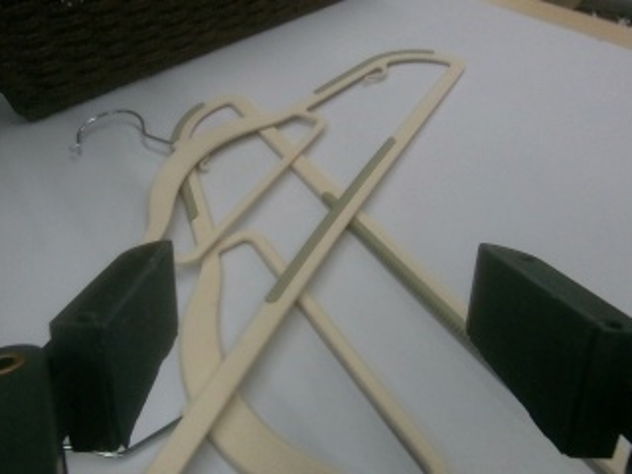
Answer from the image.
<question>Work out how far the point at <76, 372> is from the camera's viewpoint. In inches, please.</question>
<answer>Roughly 2.5 inches</answer>
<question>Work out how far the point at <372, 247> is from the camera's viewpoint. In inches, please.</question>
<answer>Roughly 9.3 inches</answer>
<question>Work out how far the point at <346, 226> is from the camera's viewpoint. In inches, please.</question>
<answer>Roughly 9.6 inches</answer>
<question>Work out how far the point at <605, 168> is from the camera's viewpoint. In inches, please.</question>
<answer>Roughly 11.1 inches</answer>
